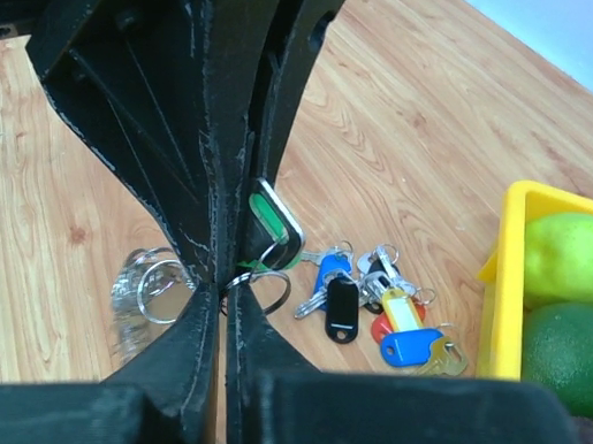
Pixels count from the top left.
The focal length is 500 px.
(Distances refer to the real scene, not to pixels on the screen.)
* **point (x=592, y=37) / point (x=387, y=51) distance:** 23.9 centimetres
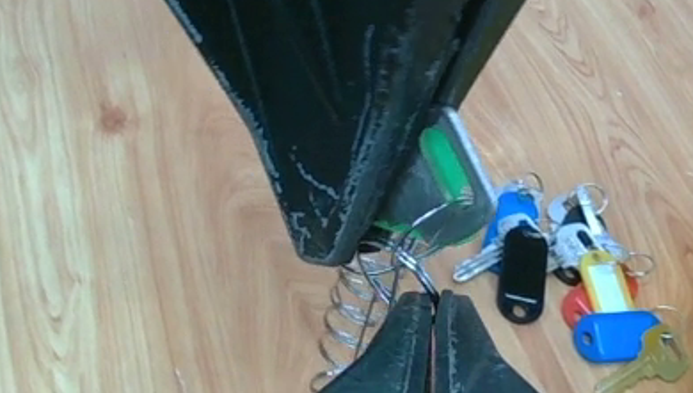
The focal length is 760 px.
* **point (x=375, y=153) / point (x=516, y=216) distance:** 24.2 centimetres
